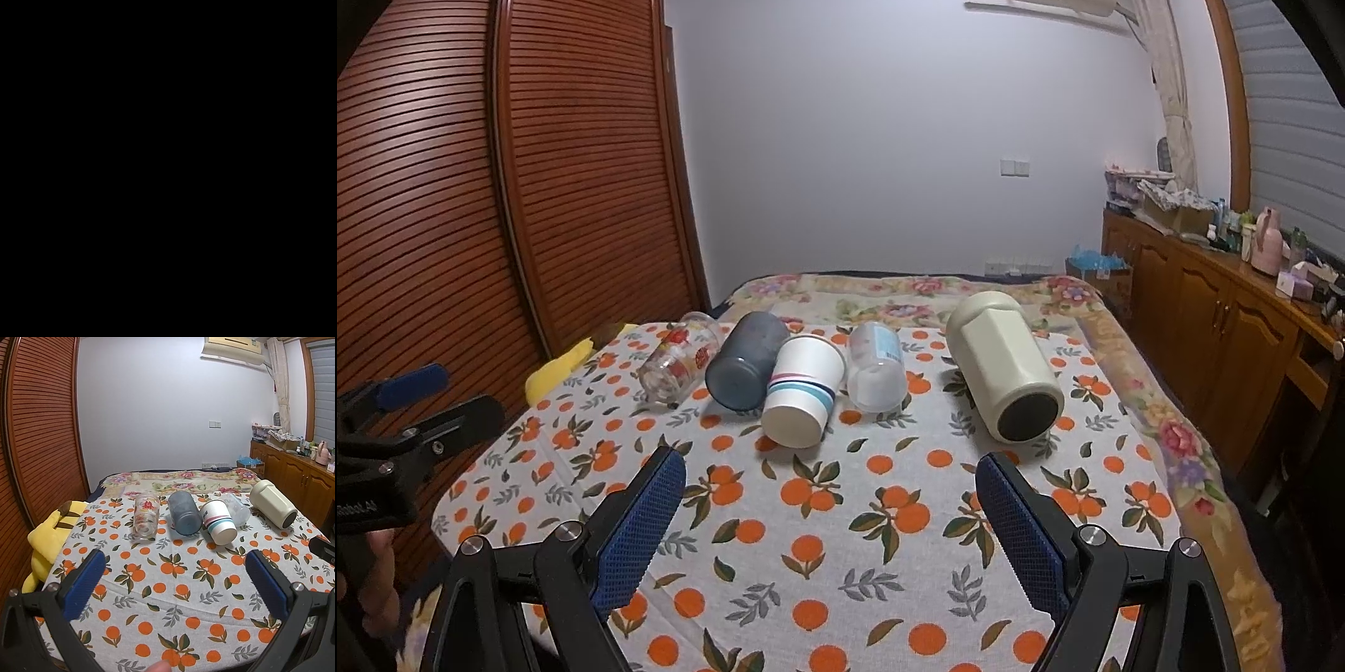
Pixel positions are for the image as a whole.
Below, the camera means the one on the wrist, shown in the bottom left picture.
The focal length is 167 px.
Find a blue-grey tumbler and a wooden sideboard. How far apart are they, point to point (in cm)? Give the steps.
Blue-grey tumbler: at (185, 516), depth ≈ 34.6 cm
Wooden sideboard: at (300, 474), depth ≈ 134.2 cm
Gap in the image plane ≈ 129.3 cm
Depth gap = 134.2 − 34.6 = 99.6 cm
Distance = √(gap in the image plane² + depth gap²) = √(129.3² + 99.6²) = 163.2 cm
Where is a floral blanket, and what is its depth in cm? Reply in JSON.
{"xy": [183, 481], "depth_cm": 136.7}
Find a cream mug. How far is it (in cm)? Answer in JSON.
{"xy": [273, 504], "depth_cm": 37.7}
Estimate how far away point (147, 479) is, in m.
1.39
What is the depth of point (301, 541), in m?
0.33
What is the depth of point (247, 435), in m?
2.21
